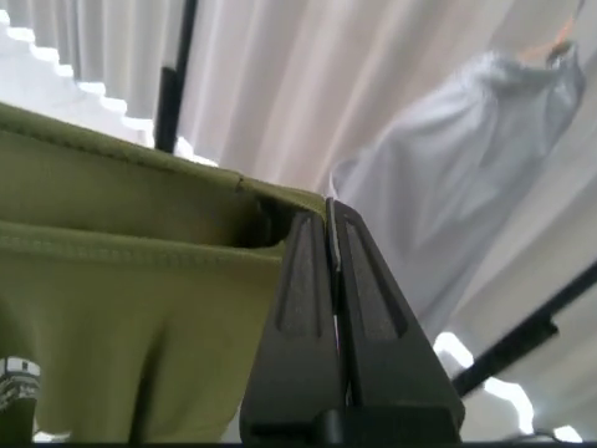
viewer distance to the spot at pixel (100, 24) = 1.64 m
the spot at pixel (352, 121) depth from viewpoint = 1.26 m
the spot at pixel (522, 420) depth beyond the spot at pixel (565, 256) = 0.21 m
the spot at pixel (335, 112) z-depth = 1.28 m
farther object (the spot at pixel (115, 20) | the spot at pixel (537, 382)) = the spot at pixel (115, 20)
